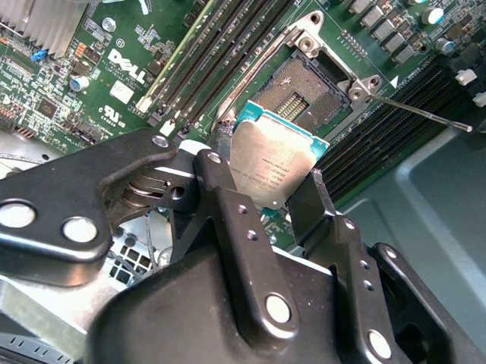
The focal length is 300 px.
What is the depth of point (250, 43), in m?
0.18
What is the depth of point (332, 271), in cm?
9.6
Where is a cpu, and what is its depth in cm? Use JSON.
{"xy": [275, 155], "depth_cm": 14.2}
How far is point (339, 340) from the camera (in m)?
0.07
